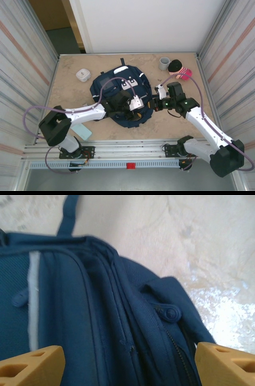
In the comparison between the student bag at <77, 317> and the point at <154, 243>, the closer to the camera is the student bag at <77, 317>.
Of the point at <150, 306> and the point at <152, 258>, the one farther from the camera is the point at <152, 258>.
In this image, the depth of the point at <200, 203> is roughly ten inches.
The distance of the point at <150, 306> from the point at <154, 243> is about five inches.
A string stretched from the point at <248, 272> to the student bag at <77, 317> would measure eight inches.
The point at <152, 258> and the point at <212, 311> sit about four inches from each other.
